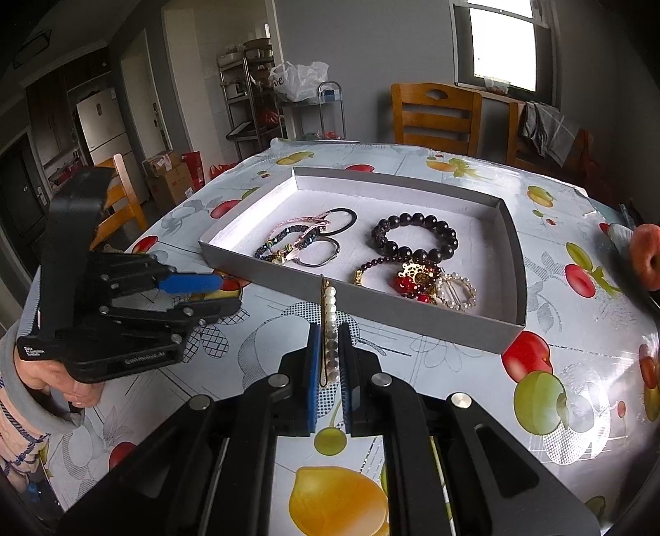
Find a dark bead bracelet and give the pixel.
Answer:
(417,235)

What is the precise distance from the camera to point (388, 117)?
106.9 cm

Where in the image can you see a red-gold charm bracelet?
(413,276)

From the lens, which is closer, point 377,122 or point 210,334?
point 210,334

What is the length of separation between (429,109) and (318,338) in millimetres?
1213

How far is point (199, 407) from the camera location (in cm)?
6.3

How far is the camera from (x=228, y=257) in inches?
8.59

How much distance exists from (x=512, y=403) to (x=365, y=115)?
131.9 cm

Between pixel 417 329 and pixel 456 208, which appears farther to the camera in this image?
pixel 456 208

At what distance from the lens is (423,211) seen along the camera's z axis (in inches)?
11.38

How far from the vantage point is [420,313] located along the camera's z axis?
0.158 meters

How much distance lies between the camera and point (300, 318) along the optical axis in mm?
200

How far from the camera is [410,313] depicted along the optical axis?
0.164 metres

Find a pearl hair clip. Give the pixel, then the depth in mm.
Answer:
[330,305], 137 mm

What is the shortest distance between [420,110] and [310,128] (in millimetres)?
642

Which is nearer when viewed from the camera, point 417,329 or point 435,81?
point 417,329

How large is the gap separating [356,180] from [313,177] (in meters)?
0.064

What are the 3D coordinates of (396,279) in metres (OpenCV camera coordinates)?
(0.057, 0.008, 0.201)

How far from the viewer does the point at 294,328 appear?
0.193 m

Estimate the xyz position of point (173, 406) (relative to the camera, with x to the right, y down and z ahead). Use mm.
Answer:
(-116, 103, 146)
